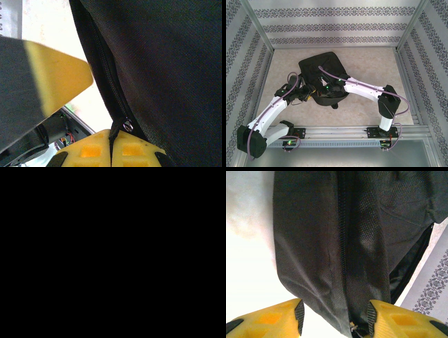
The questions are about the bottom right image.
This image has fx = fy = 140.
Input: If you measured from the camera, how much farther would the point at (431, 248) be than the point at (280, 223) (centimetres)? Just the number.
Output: 50.9
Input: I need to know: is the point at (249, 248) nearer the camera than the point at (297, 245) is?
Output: No
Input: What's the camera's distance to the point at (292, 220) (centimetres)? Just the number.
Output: 13.3
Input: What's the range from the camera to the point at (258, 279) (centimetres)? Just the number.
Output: 18.0
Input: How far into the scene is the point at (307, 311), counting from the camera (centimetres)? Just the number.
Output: 26.1
